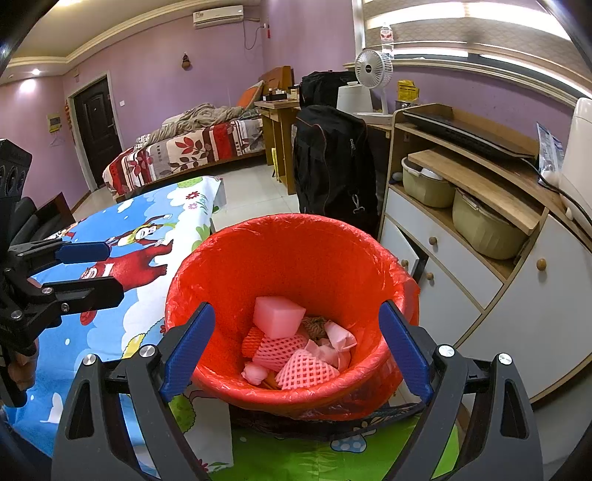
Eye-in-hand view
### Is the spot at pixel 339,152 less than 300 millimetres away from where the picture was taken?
No

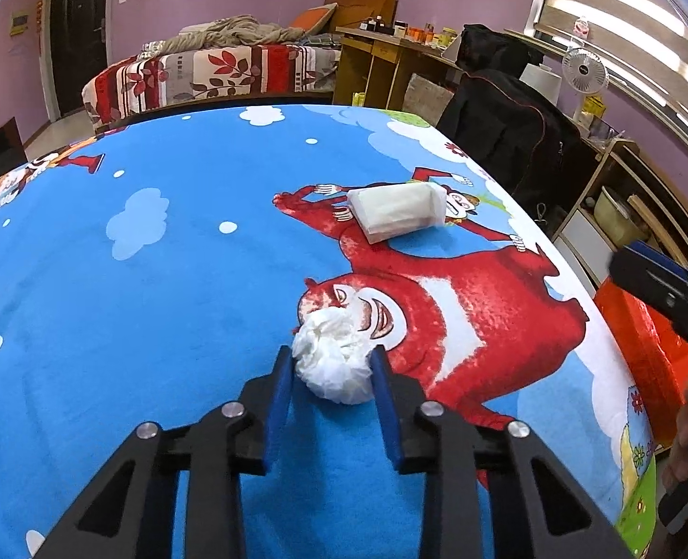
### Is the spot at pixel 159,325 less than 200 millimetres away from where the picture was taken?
Yes

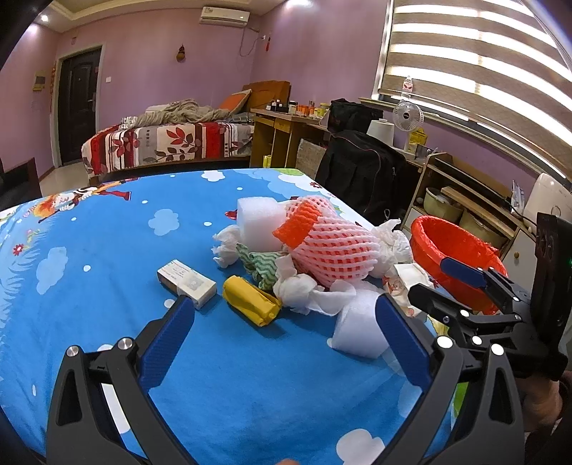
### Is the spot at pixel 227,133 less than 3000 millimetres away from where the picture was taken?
Yes

